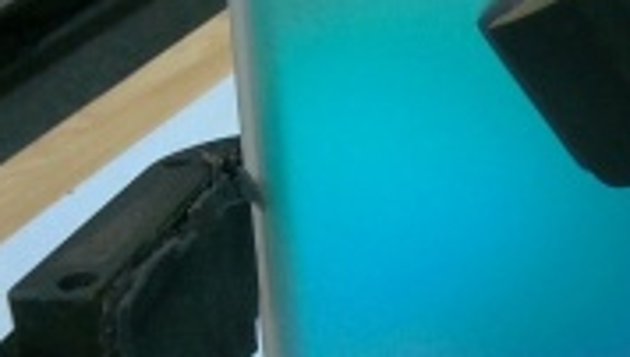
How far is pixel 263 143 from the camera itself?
0.096 metres

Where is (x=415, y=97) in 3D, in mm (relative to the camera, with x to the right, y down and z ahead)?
(13, -10, 98)

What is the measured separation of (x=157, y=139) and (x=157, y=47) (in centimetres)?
141.7

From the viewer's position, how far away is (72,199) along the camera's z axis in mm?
424

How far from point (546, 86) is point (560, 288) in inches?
1.29

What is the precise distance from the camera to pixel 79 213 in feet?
1.355

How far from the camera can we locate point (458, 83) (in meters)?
0.096

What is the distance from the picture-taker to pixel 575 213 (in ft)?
0.303

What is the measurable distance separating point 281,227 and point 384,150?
1.5 centimetres

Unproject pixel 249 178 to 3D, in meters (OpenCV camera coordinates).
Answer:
(-0.007, 0.000, 0.096)

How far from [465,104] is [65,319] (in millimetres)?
54

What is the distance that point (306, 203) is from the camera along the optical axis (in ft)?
0.320

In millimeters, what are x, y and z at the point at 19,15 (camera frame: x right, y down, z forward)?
(-721, -410, 2111)

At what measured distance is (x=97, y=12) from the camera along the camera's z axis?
200.8cm

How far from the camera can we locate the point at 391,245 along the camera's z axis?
9.8cm

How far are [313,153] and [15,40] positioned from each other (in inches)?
81.50

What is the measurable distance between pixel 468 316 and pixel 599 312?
18 millimetres

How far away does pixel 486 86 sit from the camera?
9.5 cm
